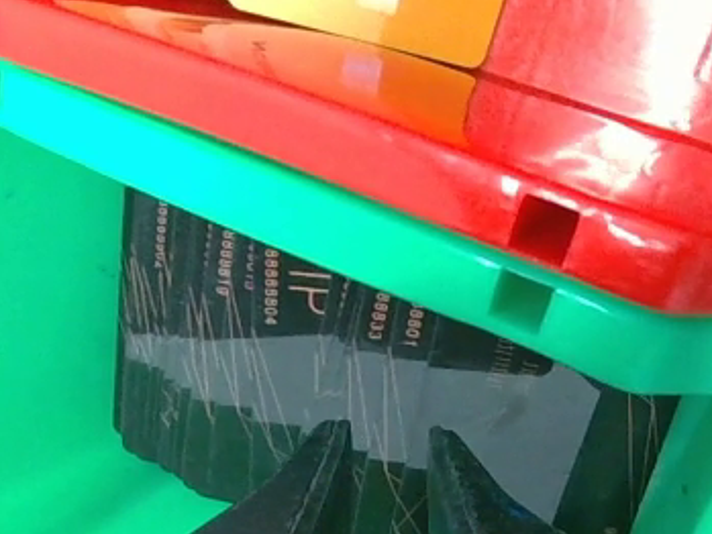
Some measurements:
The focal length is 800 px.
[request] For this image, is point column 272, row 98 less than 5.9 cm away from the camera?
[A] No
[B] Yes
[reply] A
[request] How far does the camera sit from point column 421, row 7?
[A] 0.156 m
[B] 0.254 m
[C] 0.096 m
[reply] A
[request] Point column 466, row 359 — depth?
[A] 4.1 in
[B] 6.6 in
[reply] B
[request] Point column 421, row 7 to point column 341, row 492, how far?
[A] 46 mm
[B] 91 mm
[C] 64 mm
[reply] B
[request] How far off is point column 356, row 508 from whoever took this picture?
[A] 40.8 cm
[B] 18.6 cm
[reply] B
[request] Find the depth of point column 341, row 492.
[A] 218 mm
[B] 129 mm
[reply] B
